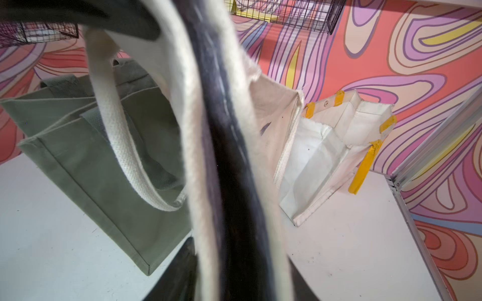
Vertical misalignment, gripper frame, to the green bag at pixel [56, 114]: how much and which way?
The green bag at pixel [56, 114] is 2.8 cm up.
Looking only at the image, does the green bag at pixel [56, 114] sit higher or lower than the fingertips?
The green bag at pixel [56, 114] is higher in the image.
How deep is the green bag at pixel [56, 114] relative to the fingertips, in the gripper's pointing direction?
Looks like 15.4 cm.
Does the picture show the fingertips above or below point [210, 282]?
In the picture, the fingertips are above point [210, 282].
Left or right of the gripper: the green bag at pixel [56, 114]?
left
